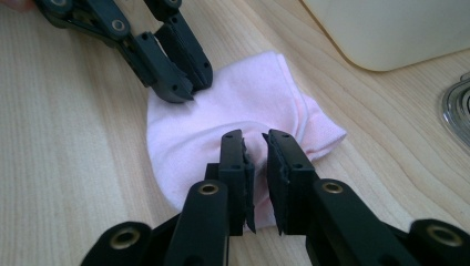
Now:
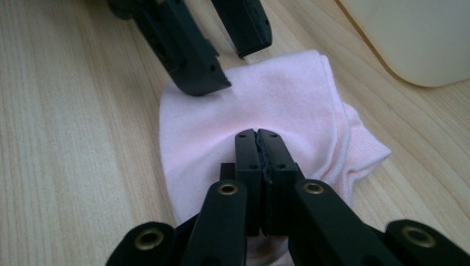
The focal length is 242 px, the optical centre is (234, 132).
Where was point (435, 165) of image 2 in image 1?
[383, 137]
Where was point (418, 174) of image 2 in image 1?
[367, 145]
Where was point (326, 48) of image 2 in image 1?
[290, 43]
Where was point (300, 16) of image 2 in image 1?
[269, 17]
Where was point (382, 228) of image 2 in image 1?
hidden
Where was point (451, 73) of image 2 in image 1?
[396, 58]
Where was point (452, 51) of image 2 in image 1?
[388, 37]
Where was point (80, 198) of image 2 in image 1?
[77, 169]
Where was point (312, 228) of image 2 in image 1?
on the gripper
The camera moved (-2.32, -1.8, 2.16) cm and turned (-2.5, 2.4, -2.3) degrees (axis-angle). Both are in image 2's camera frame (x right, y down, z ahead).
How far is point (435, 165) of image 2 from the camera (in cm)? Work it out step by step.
In image 1: (383, 137)
Lens distortion: small
With the camera's turn undone = (383, 137) rotated by (2.5, -2.4, 2.3) degrees = (369, 132)
Shift in x = 369 − 435 = -66 px
Pixels from centre = 369 − 234 = 135 px
Depth = (focal length × move right − pixels from centre × move ahead) / shift = (242 × (-2.32) − 135 × 2.16) / (-66) = (-561.44 − 291.6) / (-66) = -853.04 / (-66) = 12.9 cm
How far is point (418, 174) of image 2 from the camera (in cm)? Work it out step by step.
In image 1: (367, 145)
Lens distortion: small
With the camera's turn undone = (367, 145) rotated by (2.5, -2.4, 2.3) degrees = (353, 139)
Shift in x = 353 − 418 = -65 px
Pixels from centre = 353 − 234 = 119 px
Depth = (focal length × move right − pixels from centre × move ahead) / shift = (242 × (-2.32) − 119 × 2.16) / (-65) = (-561.44 − 257.04) / (-65) = -818.48 / (-65) = 12.6 cm
